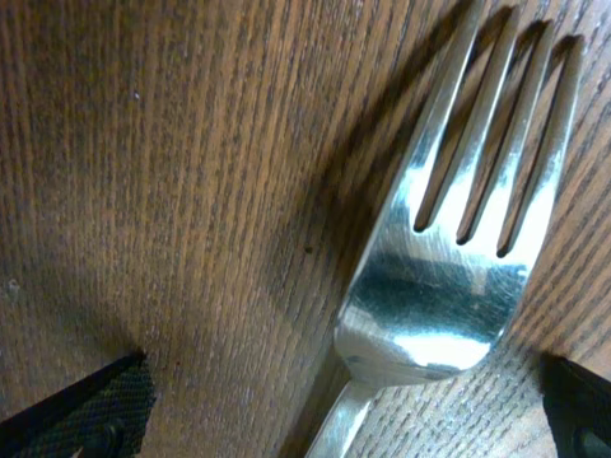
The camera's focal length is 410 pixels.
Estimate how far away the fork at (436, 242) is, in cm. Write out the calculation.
Actual size ≈ 2.5 cm
Edges: (378, 218), (527, 281)
Apparent size = √((527 − 378)² + (281 − 218)²) = 162 px
Depth = focal length × actual size / apparent size = 410 × 2.5 / 162 = 6.3 cm
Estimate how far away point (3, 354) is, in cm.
9.3
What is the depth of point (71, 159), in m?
0.07
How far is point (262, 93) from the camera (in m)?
0.07
